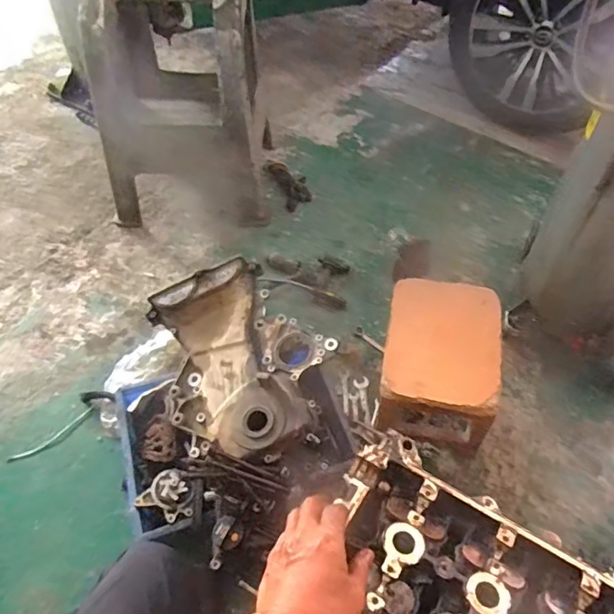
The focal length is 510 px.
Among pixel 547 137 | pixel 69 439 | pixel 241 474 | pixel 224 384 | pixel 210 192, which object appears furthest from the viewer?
pixel 547 137

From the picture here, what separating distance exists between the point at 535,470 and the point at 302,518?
0.758 metres

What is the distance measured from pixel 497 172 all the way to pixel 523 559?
4.423ft

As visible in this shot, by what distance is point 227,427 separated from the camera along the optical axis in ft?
2.971

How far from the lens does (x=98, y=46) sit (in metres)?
1.197

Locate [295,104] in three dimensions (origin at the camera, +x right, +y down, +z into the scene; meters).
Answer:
(-0.036, -0.690, 1.799)

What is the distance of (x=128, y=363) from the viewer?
46.72 inches

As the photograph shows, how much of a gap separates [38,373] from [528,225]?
131.0 cm

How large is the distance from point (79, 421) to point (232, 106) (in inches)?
31.96

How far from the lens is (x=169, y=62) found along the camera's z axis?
1987mm

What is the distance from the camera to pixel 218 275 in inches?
41.12

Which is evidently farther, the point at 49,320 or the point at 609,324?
the point at 49,320

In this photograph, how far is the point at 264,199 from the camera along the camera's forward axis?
4.843ft

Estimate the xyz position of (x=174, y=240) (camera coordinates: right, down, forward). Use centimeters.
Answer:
(-37.7, -18.8, 151.4)

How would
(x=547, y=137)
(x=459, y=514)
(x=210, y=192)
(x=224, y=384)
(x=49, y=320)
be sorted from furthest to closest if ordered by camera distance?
(x=547, y=137), (x=210, y=192), (x=49, y=320), (x=224, y=384), (x=459, y=514)

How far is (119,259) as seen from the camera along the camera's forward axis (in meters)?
1.455

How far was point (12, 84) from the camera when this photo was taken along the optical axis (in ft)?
6.402

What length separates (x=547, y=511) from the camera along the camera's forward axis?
0.999m

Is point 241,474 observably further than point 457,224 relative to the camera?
No

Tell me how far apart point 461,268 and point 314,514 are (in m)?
1.110

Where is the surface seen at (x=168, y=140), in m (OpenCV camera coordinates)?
(-0.373, -0.450, 1.446)

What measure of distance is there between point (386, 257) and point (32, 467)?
3.131 feet

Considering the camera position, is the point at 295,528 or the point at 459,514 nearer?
the point at 295,528
